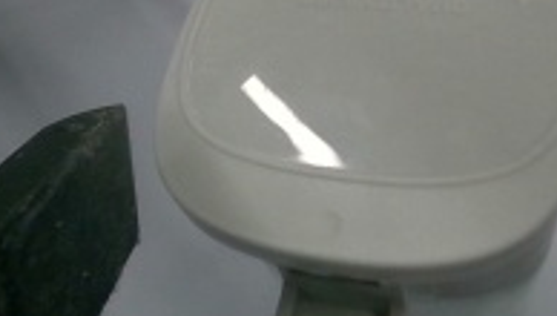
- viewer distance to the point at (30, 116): 27.6 cm
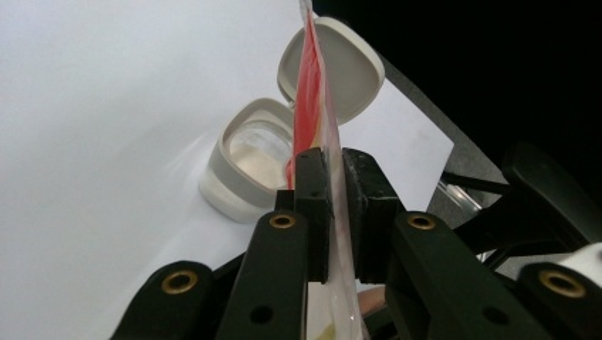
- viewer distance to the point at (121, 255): 25.8 cm
